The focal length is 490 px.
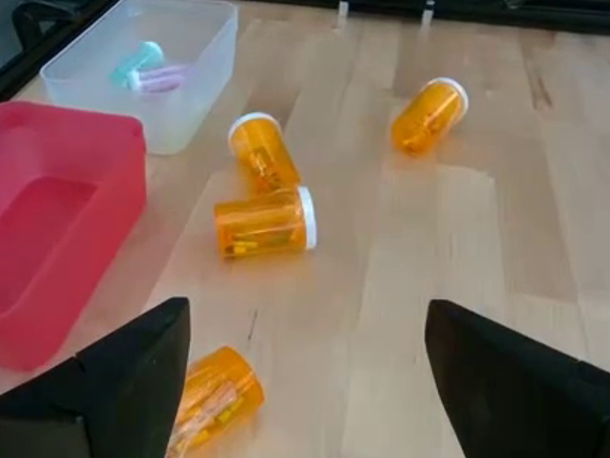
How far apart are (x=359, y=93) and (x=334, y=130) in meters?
0.079

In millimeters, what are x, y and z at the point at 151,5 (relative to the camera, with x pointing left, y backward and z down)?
(173, -535, -250)

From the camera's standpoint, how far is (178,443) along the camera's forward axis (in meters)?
0.236

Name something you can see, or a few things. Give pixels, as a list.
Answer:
- clear bin (147, 68)

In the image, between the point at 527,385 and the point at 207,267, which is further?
the point at 207,267

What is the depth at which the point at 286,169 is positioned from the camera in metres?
0.392

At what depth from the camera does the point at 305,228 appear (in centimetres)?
33.6

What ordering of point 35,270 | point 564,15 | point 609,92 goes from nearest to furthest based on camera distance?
point 35,270, point 609,92, point 564,15

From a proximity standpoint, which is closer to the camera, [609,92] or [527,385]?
[527,385]

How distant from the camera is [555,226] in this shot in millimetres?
400

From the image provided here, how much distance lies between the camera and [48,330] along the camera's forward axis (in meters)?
0.274

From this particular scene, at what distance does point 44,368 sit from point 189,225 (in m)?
0.147

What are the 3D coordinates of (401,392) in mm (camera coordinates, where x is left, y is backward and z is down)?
(-56, -288, 97)

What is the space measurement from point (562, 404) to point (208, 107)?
18.29 inches

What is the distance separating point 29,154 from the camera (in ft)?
1.257

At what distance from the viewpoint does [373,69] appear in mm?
572

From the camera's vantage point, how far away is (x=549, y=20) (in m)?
0.669

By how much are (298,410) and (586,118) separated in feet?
1.431
